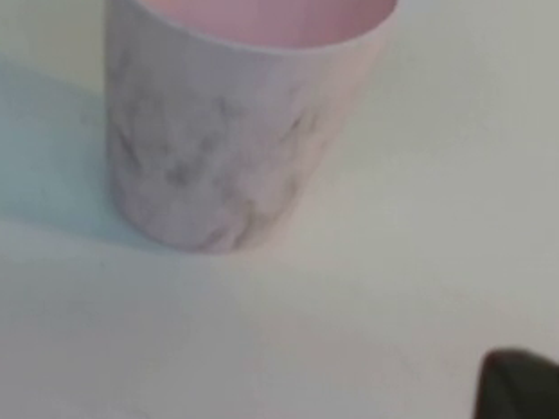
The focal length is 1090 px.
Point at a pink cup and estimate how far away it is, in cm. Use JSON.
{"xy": [241, 63], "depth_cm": 25.3}
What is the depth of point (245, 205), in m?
0.297
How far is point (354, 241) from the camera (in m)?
0.324
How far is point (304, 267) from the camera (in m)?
0.314
